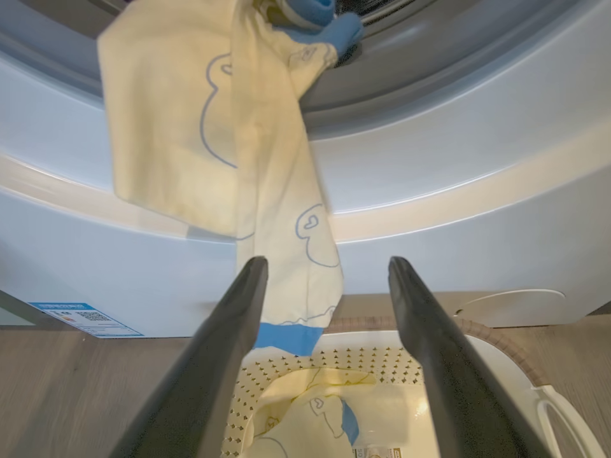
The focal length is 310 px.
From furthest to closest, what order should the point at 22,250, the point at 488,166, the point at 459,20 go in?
the point at 22,250
the point at 488,166
the point at 459,20

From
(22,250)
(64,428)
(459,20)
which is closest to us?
(459,20)

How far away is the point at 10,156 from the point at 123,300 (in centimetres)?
18.5

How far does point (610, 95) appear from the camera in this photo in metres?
0.127

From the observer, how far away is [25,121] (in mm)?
167

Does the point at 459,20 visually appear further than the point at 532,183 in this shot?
No

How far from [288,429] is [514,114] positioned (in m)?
0.303

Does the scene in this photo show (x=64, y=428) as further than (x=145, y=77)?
Yes

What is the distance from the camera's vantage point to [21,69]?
0.144 meters

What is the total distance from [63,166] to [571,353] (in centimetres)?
54.3

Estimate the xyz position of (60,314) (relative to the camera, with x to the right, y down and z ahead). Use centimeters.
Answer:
(-29.2, 10.2, 38.3)

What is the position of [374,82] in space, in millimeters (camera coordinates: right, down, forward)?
(33, -70, 144)

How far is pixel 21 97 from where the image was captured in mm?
156

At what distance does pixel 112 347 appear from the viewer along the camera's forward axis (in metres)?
0.432

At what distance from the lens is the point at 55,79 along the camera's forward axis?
15.0 centimetres

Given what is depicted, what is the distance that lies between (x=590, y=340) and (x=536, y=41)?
0.426 meters

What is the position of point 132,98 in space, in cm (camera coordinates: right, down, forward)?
(-7.4, -5.6, 13.6)

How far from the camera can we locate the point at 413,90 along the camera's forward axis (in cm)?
14.6

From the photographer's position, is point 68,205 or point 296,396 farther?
point 296,396

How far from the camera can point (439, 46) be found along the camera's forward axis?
128 millimetres

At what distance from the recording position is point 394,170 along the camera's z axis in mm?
183

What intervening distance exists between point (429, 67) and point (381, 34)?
0.093 feet

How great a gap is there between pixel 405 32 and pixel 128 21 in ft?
0.376
